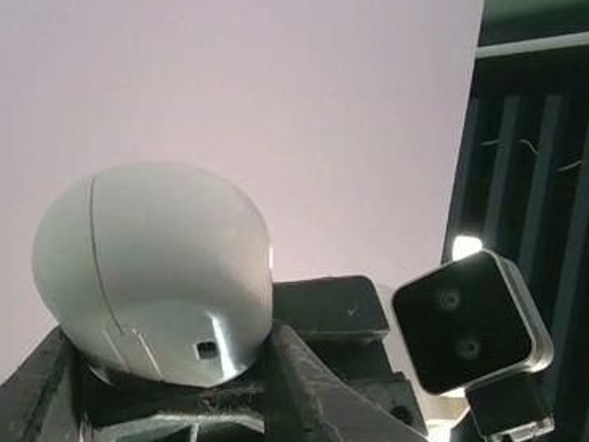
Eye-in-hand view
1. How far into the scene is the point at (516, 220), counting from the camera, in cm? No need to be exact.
182 centimeters
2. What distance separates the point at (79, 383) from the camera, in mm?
132 millimeters
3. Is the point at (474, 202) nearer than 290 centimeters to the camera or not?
yep
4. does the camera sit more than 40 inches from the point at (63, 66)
nope
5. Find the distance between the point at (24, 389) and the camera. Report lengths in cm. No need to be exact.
10 centimeters
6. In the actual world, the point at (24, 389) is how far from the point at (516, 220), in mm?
1817 millimeters
